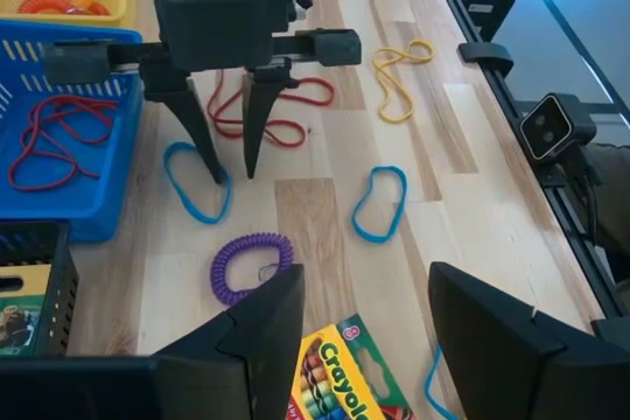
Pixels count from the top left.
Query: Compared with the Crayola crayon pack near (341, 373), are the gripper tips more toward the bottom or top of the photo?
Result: Top
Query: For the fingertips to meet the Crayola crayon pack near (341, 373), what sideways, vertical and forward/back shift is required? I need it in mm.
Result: 8 mm to the left, 106 mm down, 77 mm forward
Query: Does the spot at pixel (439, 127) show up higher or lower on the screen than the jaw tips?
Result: Higher
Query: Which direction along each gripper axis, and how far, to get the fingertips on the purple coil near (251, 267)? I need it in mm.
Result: 68 mm to the left, 64 mm down, 128 mm forward
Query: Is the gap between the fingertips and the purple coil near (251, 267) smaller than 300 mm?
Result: Yes
